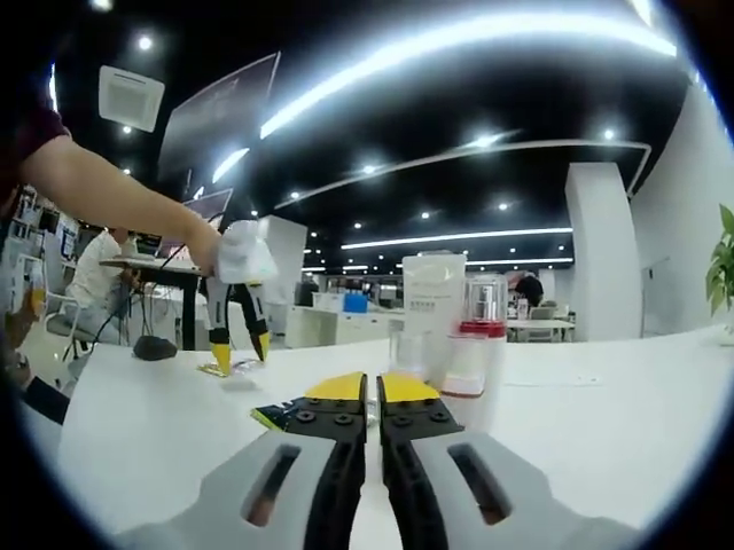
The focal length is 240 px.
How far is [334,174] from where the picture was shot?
3.38m

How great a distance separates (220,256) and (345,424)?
0.26 m

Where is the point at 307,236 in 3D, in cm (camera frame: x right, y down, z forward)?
(-144.0, -73.1, 530.3)

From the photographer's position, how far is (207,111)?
0.56m

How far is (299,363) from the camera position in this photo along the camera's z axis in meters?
0.47

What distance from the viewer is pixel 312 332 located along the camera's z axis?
3.26 metres

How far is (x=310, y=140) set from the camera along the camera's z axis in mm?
2680

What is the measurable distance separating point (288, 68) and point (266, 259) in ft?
7.43

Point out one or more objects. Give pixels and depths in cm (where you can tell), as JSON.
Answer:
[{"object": "tall bottles", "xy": [434, 315], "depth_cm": 19.6}, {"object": "table", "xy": [596, 435]}]

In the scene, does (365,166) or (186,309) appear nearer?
(186,309)

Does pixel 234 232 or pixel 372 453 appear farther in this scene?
pixel 234 232

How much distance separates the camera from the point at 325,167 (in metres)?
3.25

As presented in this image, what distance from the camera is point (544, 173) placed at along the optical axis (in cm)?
245.2

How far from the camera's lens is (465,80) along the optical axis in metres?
1.52

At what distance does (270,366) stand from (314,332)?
2.99 meters

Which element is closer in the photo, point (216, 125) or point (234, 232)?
point (234, 232)

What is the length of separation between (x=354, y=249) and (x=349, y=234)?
1.143 feet

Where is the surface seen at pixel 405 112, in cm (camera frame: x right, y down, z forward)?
(34.1, -159.4, 208.8)
